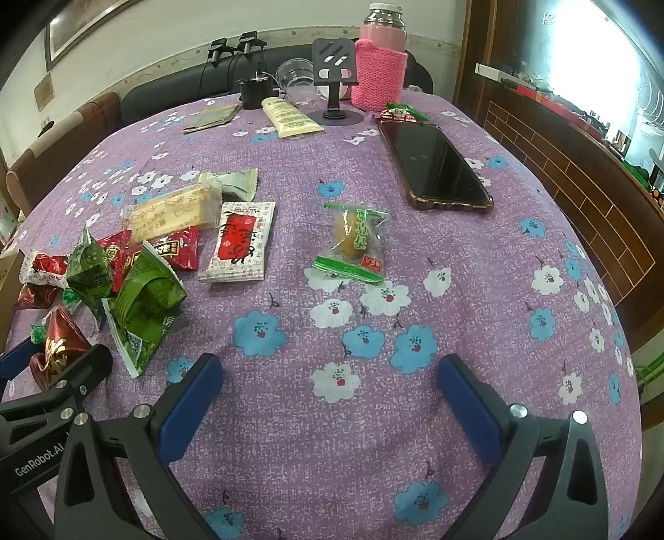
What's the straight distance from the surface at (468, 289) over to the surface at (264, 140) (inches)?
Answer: 10.3 in.
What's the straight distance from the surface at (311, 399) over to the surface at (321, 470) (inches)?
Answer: 1.3 in.
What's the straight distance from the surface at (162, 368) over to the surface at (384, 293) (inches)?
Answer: 5.0 in.
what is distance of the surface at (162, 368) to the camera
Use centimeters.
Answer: 10.7 cm.
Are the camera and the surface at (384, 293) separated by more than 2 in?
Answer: Yes.
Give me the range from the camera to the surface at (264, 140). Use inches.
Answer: 10.1 in.
